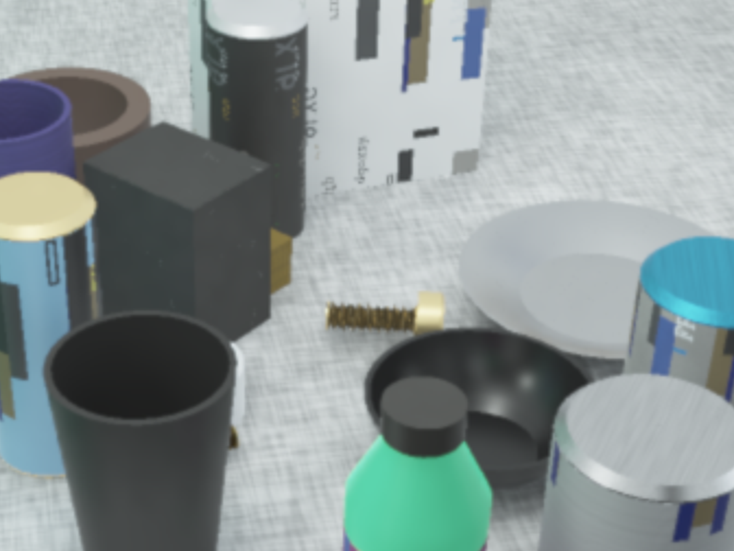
(1) Find the distance between point x=481, y=482 and the camera.
[A] 22.9cm
[B] 36.4cm
[C] 14.4cm
[D] 57.9cm
Solution: D
(2) What's the camera depth reading for the can at x=31, y=300?
[A] 44.4cm
[B] 67.1cm
[C] 29.3cm
[D] 101.6cm
Solution: B
(3) Does the bolt at x=389, y=320 sit beyond the 50cm mark from the camera?
[A] No
[B] Yes
Solution: B
(4) please estimate depth for point x=282, y=425
[A] 118.9cm
[B] 49.7cm
[C] 76.9cm
[D] 32.1cm
Solution: C
(5) Point x=186, y=333 is how far from the camera?
[A] 64.5cm
[B] 36.9cm
Solution: A
(6) Work out whether point x=601, y=449 or point x=569, y=311 is the more distant one.
[A] point x=601, y=449
[B] point x=569, y=311
Solution: B
(7) distance camera point x=202, y=374
[A] 121.0cm
[B] 64.9cm
[C] 421.3cm
[D] 225.8cm
Solution: B
